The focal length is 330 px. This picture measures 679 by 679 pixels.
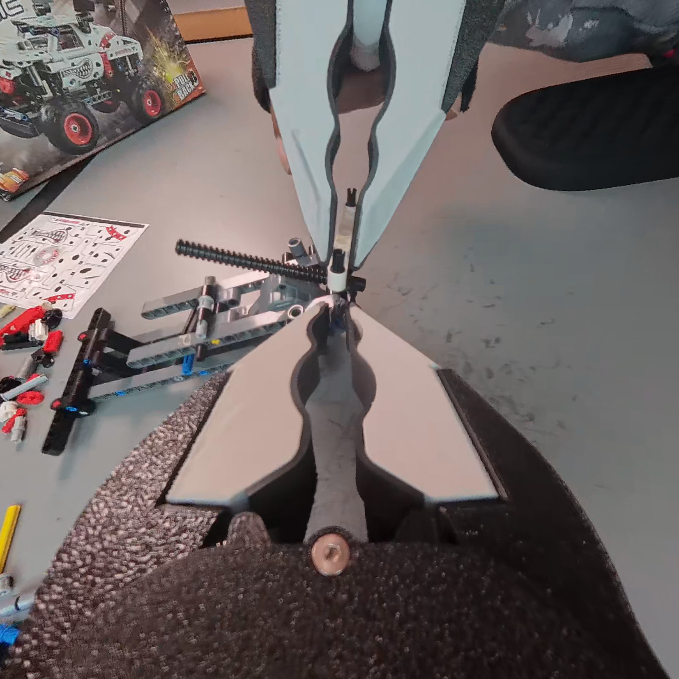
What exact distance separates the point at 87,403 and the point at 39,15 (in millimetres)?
369

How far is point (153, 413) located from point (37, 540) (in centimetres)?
8.0

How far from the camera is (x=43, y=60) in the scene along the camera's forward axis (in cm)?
32.3

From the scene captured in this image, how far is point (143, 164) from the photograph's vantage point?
366 mm

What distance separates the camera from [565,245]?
22.2cm

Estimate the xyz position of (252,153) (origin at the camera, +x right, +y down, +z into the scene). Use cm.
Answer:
(-8.9, -19.3, 34.4)

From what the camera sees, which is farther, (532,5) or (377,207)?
(532,5)

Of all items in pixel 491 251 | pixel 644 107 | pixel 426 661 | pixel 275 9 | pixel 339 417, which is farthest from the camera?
pixel 644 107

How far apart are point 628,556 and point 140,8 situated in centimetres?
58.4

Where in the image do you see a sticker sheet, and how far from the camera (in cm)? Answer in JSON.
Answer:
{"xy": [58, 263], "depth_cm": 29.6}

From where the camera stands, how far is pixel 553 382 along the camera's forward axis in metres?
0.175

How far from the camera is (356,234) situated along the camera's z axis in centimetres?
13.2

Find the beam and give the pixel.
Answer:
(344, 229)

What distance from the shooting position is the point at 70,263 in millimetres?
294

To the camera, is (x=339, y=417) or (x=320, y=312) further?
(x=339, y=417)

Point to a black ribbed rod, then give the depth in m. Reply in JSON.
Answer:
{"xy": [250, 261], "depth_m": 0.146}

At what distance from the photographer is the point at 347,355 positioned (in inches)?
8.04

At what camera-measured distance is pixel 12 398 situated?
0.220 m

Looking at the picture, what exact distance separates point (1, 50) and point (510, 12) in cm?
42.3

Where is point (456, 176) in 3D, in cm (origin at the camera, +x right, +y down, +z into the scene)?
(9.9, -13.8, 27.7)
